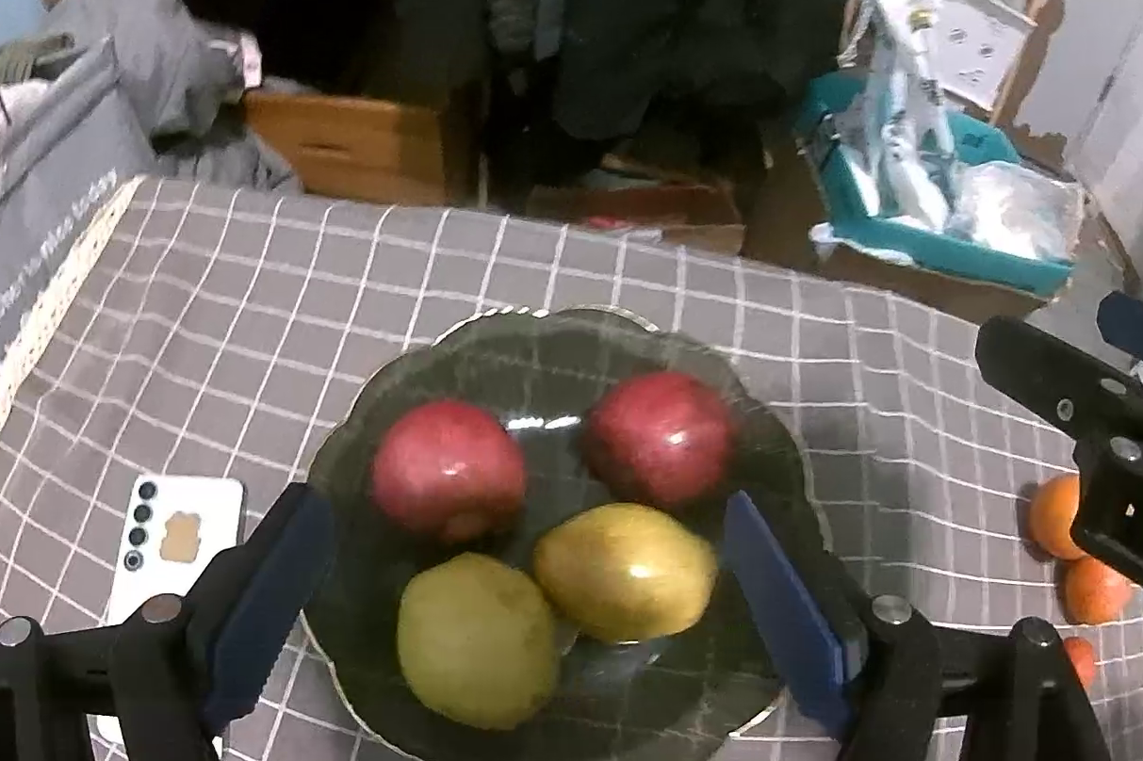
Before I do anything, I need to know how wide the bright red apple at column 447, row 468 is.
6.8 centimeters
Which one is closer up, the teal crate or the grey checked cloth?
the grey checked cloth
